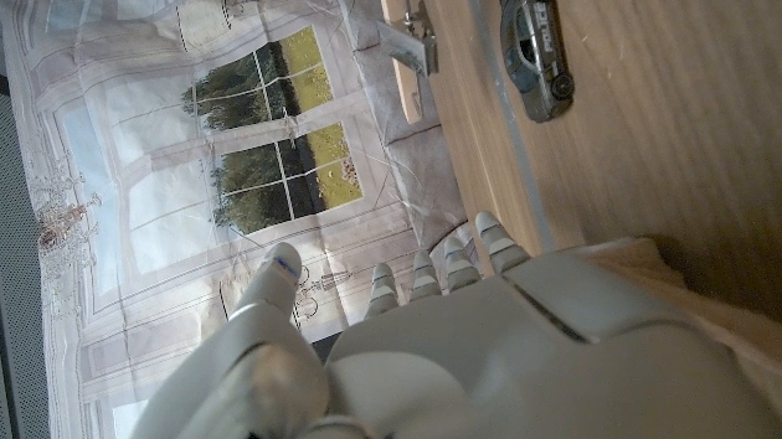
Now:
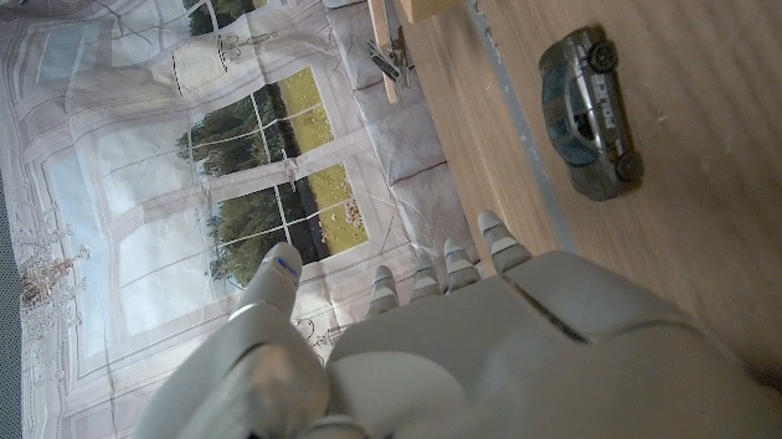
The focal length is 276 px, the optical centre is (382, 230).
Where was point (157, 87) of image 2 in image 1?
[162, 42]
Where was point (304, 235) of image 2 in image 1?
[302, 189]
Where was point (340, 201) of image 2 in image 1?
[337, 159]
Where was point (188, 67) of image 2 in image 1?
[192, 23]
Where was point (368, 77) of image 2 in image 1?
[368, 38]
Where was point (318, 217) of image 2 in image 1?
[315, 173]
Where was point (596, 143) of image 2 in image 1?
[536, 65]
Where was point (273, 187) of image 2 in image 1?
[274, 144]
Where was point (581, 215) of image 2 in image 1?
[537, 146]
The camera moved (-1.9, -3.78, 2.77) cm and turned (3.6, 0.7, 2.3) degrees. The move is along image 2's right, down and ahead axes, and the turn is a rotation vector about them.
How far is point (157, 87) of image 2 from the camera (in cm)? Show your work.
Same point in image 1: (162, 42)
Lens distortion: small, but non-square pixels can throw off triangulation
Depth by eye ≈ 56.8 cm
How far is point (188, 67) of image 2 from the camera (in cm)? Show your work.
Same point in image 1: (192, 23)
Lens distortion: small, but non-square pixels can throw off triangulation
Depth by eye ≈ 57.4 cm
